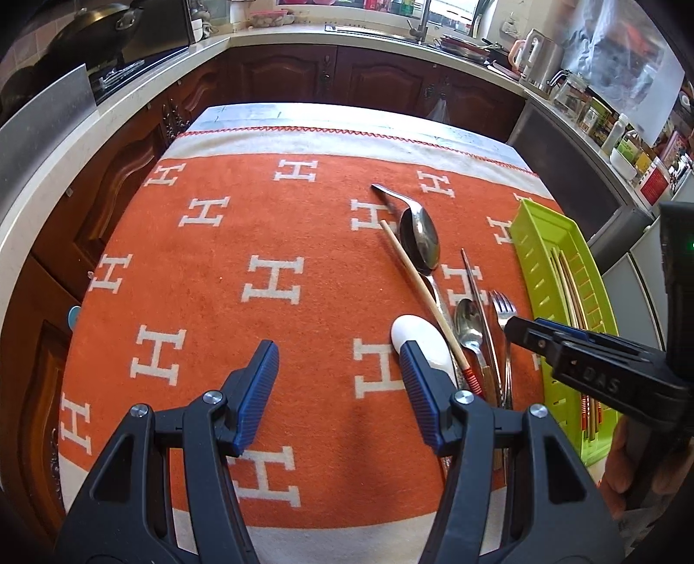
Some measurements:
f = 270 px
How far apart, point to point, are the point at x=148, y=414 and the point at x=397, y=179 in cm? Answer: 32.1cm
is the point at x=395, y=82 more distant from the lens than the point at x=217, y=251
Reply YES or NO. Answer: YES
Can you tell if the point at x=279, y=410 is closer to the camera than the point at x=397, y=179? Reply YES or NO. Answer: YES
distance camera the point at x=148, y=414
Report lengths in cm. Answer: 6.0cm
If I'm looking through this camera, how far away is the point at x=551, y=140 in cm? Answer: 61.7cm
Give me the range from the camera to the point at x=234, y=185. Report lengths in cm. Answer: 27.0cm
